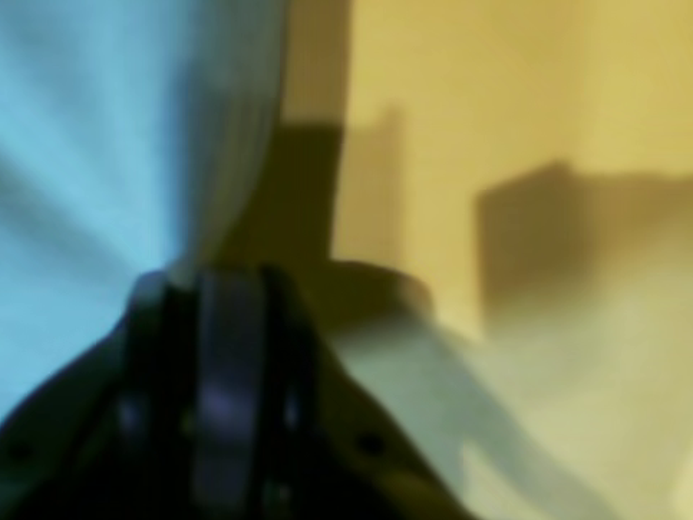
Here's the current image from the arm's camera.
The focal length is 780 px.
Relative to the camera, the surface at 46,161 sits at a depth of 5.8 inches.
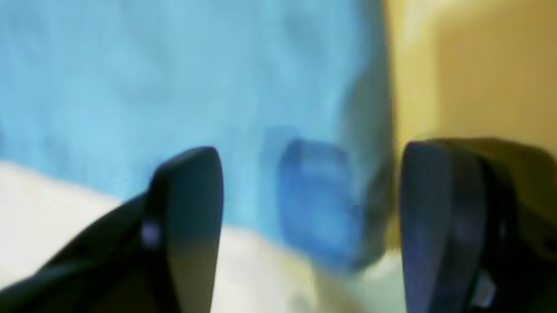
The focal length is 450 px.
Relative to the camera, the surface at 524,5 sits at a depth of 3.8 inches.
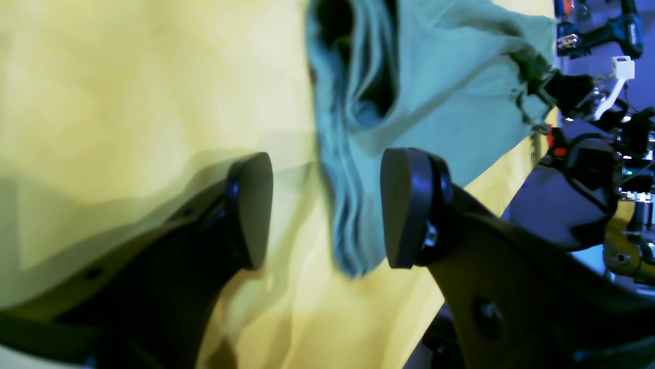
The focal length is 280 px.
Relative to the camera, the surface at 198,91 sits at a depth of 3.8 inches.
